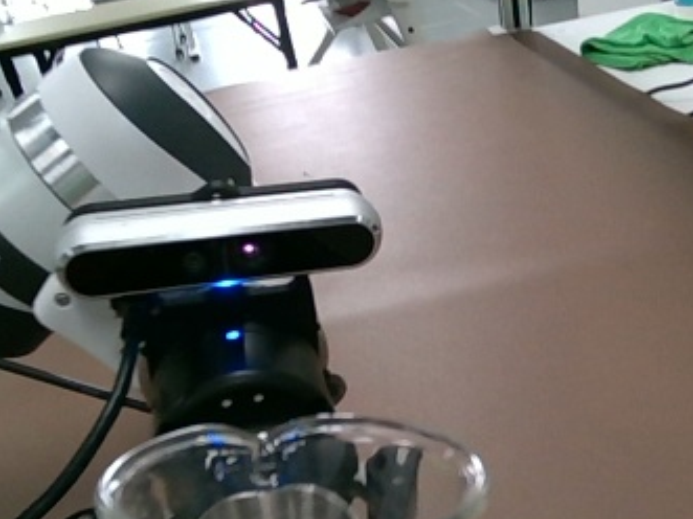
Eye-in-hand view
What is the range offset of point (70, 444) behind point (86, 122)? 0.190 m
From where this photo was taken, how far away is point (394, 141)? 0.931 m
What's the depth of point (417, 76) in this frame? 1.147 m
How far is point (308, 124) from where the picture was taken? 1.037 m
